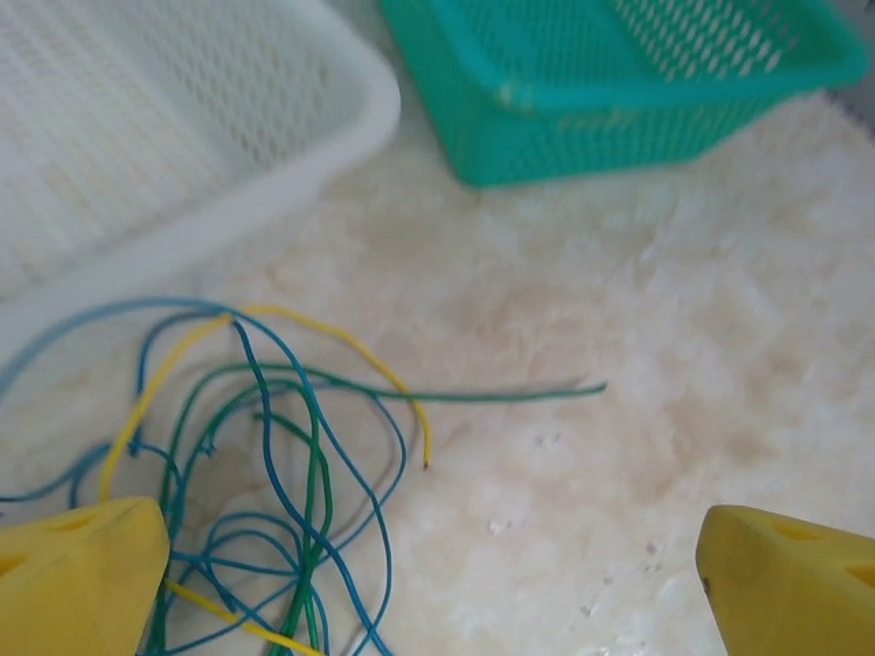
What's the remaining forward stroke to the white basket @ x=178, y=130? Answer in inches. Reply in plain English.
9.9 inches ahead.
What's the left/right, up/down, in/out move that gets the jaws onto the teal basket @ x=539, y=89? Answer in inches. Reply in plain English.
Head 1.8 inches right, 2.6 inches up and 7.2 inches forward.
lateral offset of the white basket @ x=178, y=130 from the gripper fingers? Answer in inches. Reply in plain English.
Best guess: 5.7 inches left.
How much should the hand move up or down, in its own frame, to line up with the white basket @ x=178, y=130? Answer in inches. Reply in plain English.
Looks like 1.7 inches up.
